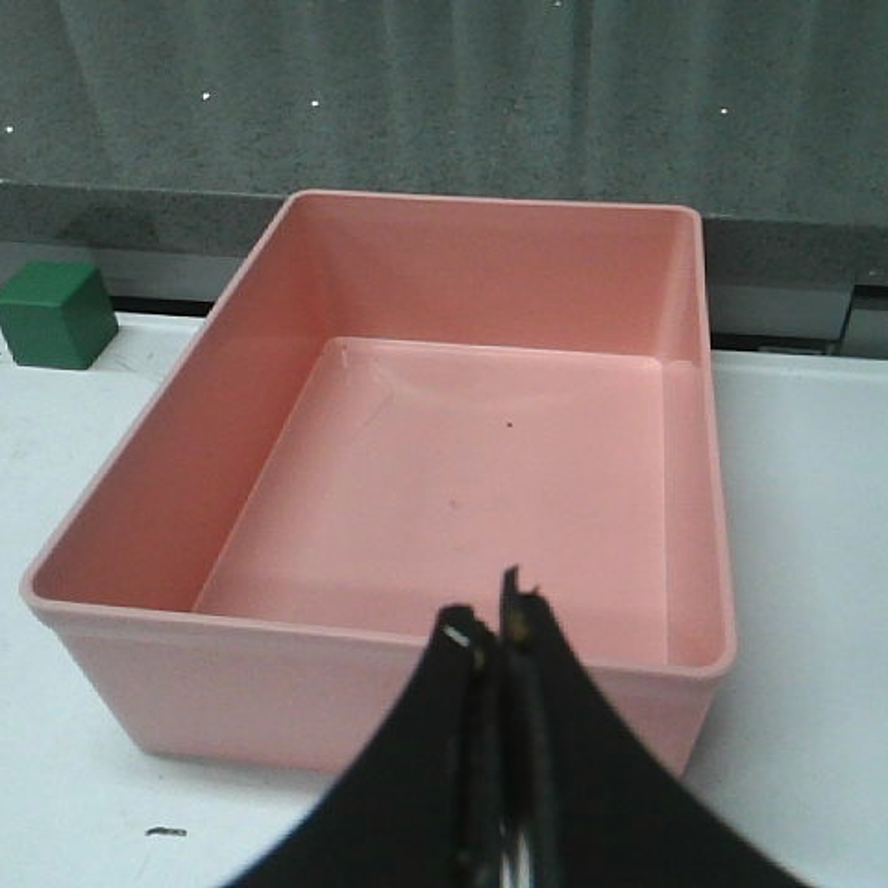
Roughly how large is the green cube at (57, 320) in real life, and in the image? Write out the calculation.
Physical size: about 7.4 cm
Edges: (34, 263), (77, 369)
Size in pixels = sqrt((77 - 34)^2 + (369 - 263)^2) = 114 px
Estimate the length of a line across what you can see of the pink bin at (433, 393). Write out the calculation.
Physical size: about 24.1 cm
Edges: (93, 481), (718, 481)
Size in pixels = 718 - 93 = 625 px
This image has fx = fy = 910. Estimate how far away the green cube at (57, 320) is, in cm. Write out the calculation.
Distance from the camera = focal length * physical size / size in pixels = 910 * 7.4 / 114 = 59.1 cm
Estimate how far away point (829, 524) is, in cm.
46.9
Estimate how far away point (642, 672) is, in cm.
28.2
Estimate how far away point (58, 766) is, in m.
0.374
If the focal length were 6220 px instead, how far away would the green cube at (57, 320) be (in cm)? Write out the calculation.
Distance from the camera = focal length * physical size / size in pixels = 6220 * 7.4 / 114 = 403.8 cm
